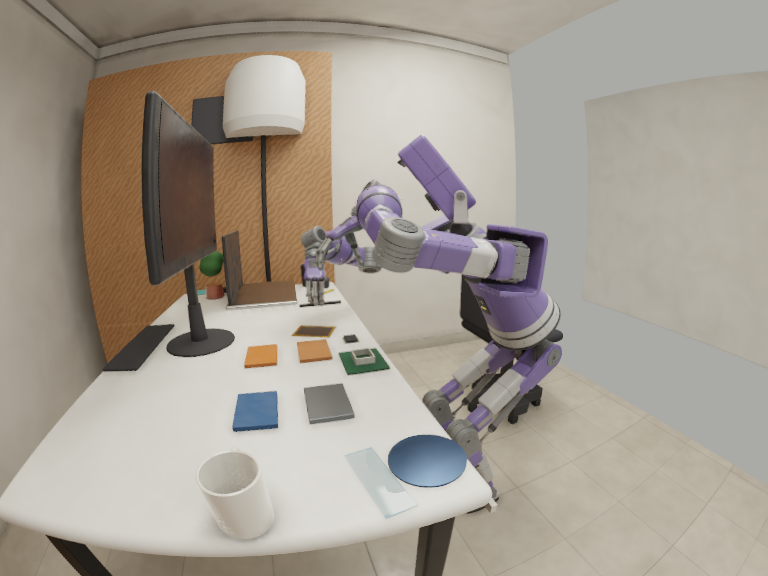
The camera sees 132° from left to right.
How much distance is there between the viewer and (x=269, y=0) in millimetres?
1577

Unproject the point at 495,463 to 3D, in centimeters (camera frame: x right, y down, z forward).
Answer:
(53.6, 84.3, 138.9)

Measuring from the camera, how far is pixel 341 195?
2343 mm

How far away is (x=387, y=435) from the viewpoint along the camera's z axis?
560 mm

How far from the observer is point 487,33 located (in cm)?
210.4

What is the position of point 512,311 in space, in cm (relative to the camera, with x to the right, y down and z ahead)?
(39.4, 7.2, 96.9)

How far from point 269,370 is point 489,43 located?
3036 mm

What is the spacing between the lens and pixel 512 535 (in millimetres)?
961

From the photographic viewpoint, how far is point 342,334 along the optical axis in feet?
3.478

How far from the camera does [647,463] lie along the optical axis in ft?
3.764

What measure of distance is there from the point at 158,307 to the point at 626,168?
15.754 feet

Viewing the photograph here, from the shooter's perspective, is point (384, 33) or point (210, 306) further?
point (384, 33)

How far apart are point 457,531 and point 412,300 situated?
186.5 centimetres

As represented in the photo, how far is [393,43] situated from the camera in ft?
7.109

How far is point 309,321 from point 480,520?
3.415 feet

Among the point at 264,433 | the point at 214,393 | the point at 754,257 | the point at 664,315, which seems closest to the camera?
the point at 264,433

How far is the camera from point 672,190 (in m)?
2.558

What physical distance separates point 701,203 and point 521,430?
10.010 ft

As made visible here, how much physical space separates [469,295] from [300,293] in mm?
895

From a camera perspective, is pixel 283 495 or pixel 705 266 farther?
pixel 705 266

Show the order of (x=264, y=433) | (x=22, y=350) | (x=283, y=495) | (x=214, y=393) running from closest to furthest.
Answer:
(x=283, y=495), (x=264, y=433), (x=214, y=393), (x=22, y=350)

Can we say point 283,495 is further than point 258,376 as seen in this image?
No

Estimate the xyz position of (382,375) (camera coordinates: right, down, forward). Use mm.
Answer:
(-4, 212, 788)
